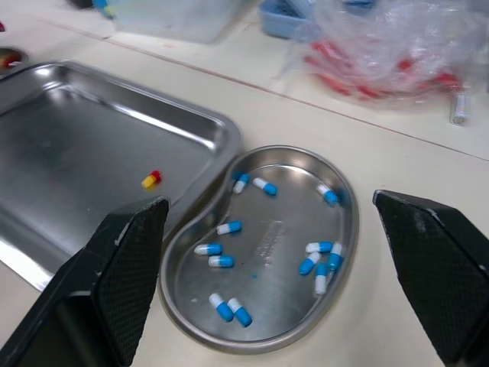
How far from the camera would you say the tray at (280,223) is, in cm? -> 24.3 centimeters
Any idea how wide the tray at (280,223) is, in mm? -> 112 millimeters
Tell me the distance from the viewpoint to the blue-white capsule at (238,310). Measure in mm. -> 193 millimeters
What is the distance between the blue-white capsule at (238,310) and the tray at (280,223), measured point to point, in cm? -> 7.8 centimeters
